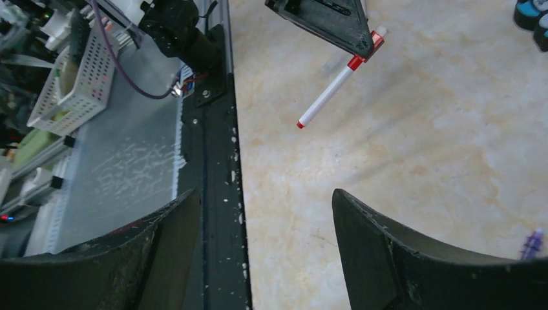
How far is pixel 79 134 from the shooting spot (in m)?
0.74

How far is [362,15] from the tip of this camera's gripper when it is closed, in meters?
0.17

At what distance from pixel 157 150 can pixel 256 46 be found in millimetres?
262

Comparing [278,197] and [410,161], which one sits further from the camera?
[278,197]

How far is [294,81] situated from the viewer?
409 millimetres

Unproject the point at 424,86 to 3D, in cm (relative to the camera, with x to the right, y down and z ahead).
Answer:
(16.4, -7.6, 30.3)

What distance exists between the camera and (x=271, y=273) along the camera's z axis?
1.015 feet

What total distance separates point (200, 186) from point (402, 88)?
30.0 cm

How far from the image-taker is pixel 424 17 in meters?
0.34

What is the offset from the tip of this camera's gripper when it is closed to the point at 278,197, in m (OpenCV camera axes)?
(0.009, 0.029, 0.196)

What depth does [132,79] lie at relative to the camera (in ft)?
2.31

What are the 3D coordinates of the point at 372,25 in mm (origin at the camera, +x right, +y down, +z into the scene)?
(133, -177, 374)

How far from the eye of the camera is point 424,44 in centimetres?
32.4

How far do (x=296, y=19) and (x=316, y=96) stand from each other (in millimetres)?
156

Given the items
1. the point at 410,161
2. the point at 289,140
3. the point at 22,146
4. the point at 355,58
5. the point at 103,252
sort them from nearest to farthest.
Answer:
the point at 103,252 < the point at 355,58 < the point at 410,161 < the point at 289,140 < the point at 22,146

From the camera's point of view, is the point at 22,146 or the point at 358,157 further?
the point at 22,146

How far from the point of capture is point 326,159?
33.1 centimetres

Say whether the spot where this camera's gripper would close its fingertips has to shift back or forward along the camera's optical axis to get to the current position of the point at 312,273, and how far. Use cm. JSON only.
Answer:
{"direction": "forward", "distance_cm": 13.8}

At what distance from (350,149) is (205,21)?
1.607ft

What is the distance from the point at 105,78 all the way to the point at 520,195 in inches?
34.05

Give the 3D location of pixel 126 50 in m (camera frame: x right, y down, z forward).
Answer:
(-0.434, -0.314, 0.813)

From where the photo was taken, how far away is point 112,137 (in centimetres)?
63.2

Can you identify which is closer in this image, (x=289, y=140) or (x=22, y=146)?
(x=289, y=140)

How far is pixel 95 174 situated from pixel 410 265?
682 mm

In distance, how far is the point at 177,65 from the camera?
61.2 centimetres

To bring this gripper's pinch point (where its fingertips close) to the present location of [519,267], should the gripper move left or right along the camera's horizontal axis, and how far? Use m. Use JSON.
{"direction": "right", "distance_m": 0.041}

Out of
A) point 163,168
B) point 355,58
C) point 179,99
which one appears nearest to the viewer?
point 355,58
